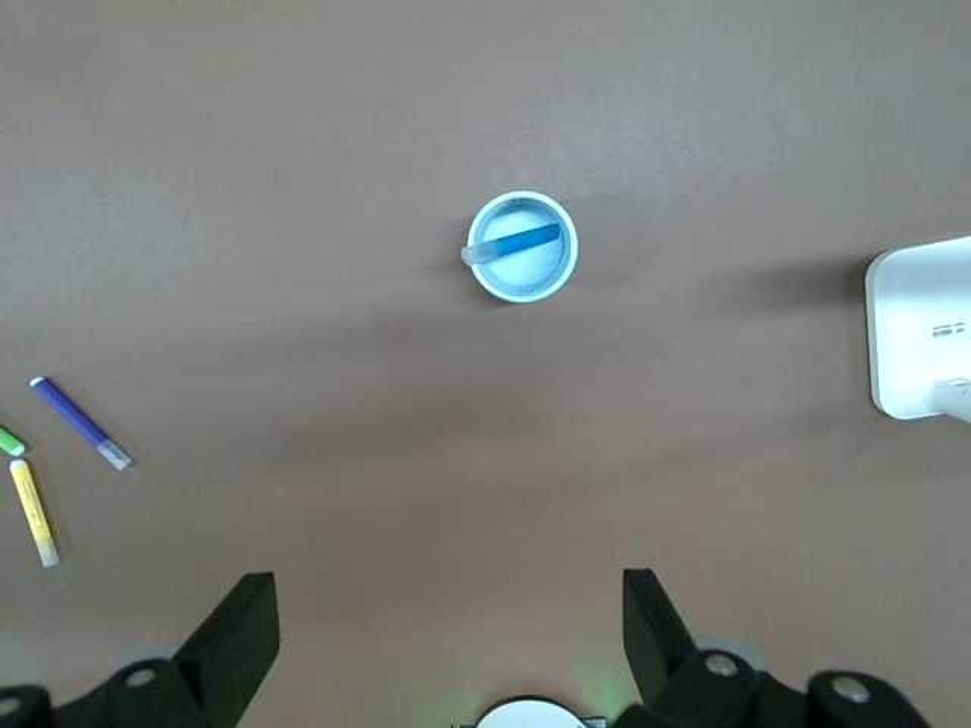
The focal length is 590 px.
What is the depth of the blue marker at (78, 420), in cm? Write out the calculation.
True size ≈ 13.0 cm
Endpoints: (36, 378), (124, 466)
Size in pixels = √((124 - 36)² + (466 - 378)²) = 124 px
Depth = focal length · true size / size in pixels = 590 · 13.0 / 124 = 61.9 cm
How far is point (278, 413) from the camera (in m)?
0.630
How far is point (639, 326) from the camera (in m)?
0.586
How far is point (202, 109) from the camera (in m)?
0.558
